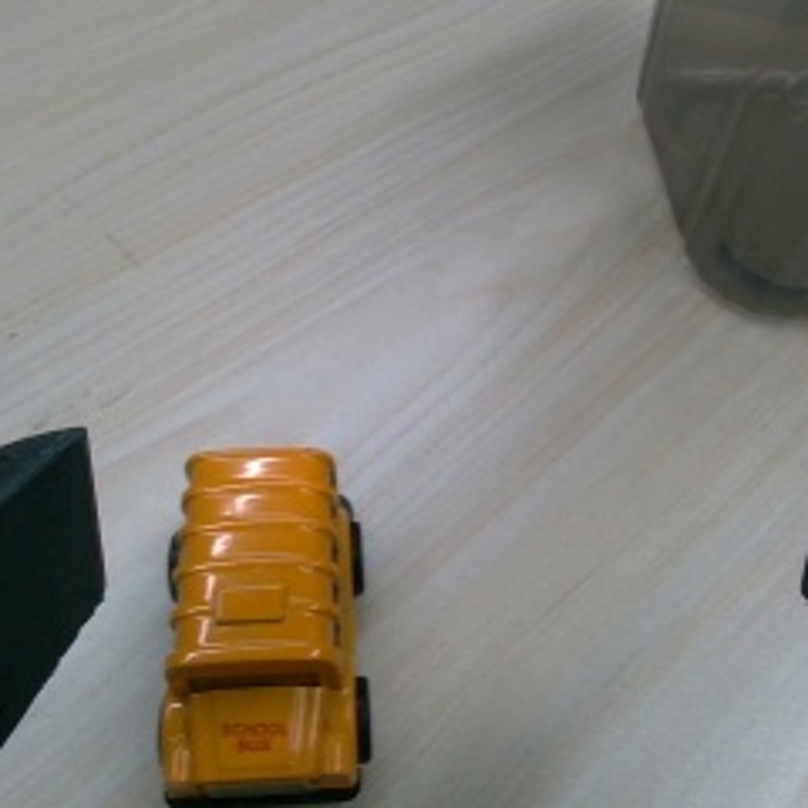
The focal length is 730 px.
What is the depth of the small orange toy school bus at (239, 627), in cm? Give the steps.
Actual size ~ 3.4 cm
Edge pixels: (176, 627), (355, 627)
Size in pixels = 355 - 176 = 179 px
Depth = focal length * actual size / size in pixels = 730 * 3.4 / 179 = 13.9 cm
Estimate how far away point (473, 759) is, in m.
0.150
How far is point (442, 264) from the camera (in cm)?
22.5
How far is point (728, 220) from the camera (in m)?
0.234
